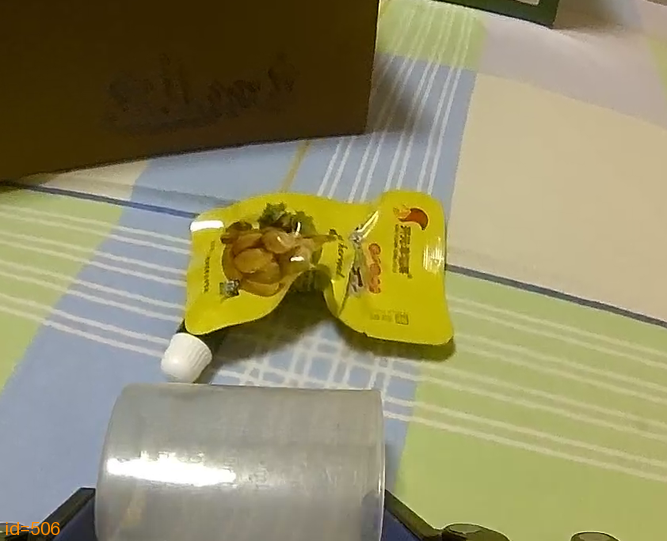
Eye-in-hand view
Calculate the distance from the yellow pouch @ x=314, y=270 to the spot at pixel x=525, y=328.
About 0.086 m.

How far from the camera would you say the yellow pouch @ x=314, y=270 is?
About 0.208 m.

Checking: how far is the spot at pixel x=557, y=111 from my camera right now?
About 0.332 m.

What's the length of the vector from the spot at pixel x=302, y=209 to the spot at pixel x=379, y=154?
About 0.063 m.

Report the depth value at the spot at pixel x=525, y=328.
About 0.223 m.

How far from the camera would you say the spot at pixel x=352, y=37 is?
About 0.251 m.

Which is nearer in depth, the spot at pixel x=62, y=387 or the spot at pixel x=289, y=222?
The spot at pixel x=62, y=387.

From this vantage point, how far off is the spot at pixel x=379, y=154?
About 0.286 m.

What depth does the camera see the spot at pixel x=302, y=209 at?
About 0.244 m.

